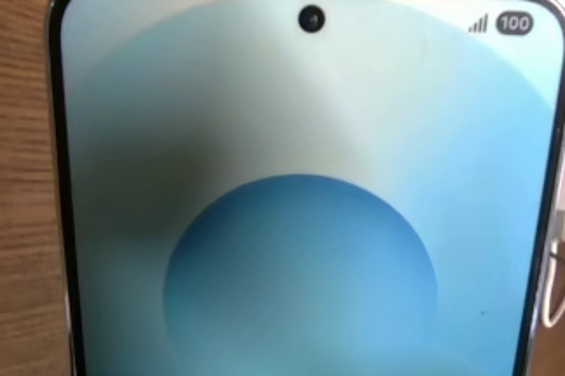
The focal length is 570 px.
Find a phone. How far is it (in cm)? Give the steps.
Location: (311, 120)
Edges: (63, 245), (544, 245)
Size in the image = 544 - 63 = 481 px
Real size ≈ 6.9 cm
Distance from the camera = focal length * real size / size in the image = 570 * 6.9 / 481 = 8.2 cm
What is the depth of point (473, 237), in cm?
8.0
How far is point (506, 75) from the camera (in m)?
0.075
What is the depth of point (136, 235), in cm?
8.0
